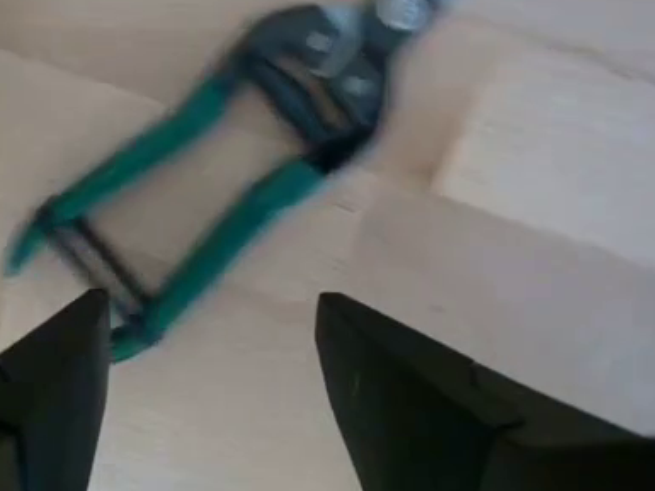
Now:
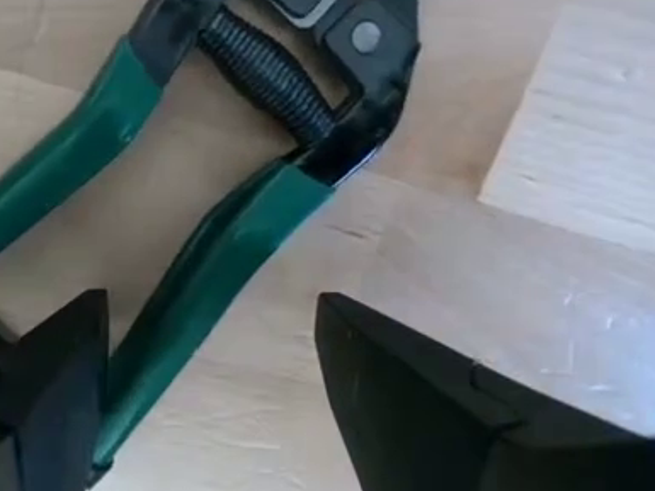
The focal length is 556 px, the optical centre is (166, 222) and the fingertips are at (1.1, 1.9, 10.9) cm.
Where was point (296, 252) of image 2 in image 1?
[305, 218]
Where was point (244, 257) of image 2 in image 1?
[266, 219]
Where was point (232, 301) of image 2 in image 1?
[256, 247]
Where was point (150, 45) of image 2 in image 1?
[221, 80]
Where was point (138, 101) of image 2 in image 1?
[209, 114]
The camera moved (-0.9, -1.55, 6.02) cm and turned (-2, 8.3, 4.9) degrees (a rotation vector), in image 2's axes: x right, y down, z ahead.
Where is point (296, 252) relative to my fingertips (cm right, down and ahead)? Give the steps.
Match in image 1: (305, 218)
Lens distortion: small
With the camera's turn undone = (305, 218) rotated by (2, -8.3, -4.9) degrees = (220, 191)
Disparity in x = 220 - 296 = -76 px
Pixels from centre = 220 - 166 = 54 px
Depth = (focal length × move right - pixels from centre × move ahead) / disparity = (556 × (-0.9) - 54 × 6.02) / (-76) = (-500.4 - 325.08) / (-76) = -825.48 / (-76) = 10.9 cm
Right of the camera = (x - centre x) × depth / focal length = (296 - 166) × 10.9 / 556 = 2.5 cm
Down from the camera = (y - centre y) × depth / focal length = (252 - 222) × 10.9 / 556 = 0.6 cm
Offset = (right, down, depth) - fingertips = (2.5, 0.6, 10.9) - (1.1, 1.9, 10.9) = (1.4, -1.3, 0.0) cm
Is that point where the fingertips would close? maybe
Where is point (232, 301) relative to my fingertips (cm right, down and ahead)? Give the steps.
Match in image 1: (256, 247)
Lens distortion: small
With the camera's turn undone = (256, 247) rotated by (2, -8.3, -4.9) degrees = (176, 223)
Disparity in y = 223 - 301 = -78 px
Pixels from centre = 223 - 222 = 1 px
Depth = (focal length × move down - pixels from centre × move ahead) / disparity = (556 × (-1.55) - 1 × 6.02) / (-78) = (-861.8 - 6.02) / (-78) = -867.82 / (-78) = 11.1 cm
Right of the camera = (x - centre x) × depth / focal length = (232 - 166) × 11.1 / 556 = 1.3 cm
Down from the camera = (y - centre y) × depth / focal length = (301 - 222) × 11.1 / 556 = 1.6 cm
Offset = (right, down, depth) - fingertips = (1.3, 1.6, 11.1) - (1.1, 1.9, 10.9) = (0.2, -0.3, 0.2) cm
Is that point where the fingertips would close? yes
